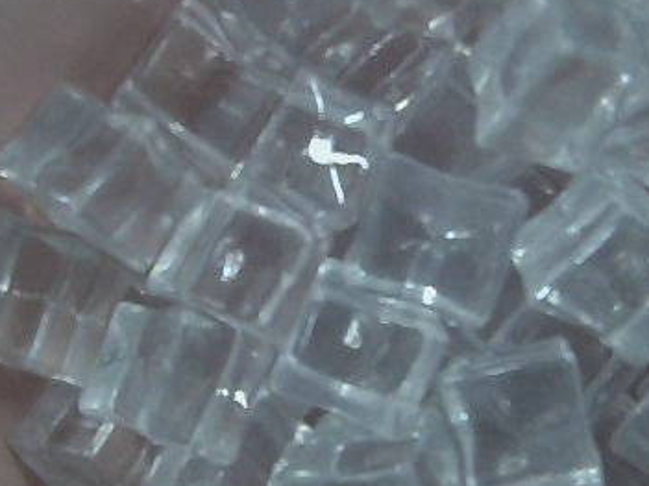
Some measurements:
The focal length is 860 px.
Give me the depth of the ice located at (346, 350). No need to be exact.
14 centimetres

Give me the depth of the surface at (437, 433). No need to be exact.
15 centimetres

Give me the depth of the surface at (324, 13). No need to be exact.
14 centimetres

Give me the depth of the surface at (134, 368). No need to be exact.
14 centimetres

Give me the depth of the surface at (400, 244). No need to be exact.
14 centimetres

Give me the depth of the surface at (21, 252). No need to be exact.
14 centimetres

